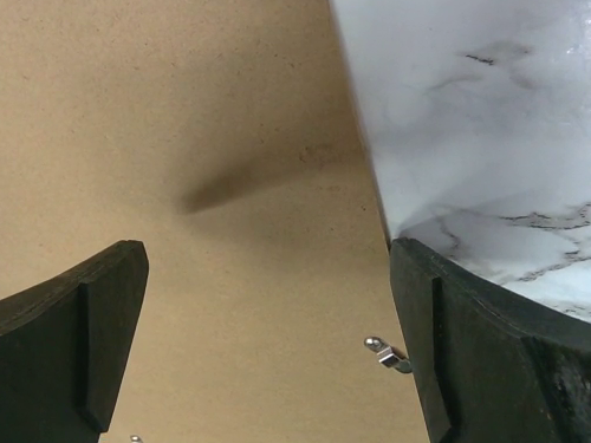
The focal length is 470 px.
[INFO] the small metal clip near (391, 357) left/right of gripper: Right
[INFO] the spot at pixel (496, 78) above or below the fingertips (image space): Above
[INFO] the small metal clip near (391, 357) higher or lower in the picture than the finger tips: Lower
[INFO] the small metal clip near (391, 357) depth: 0.18m
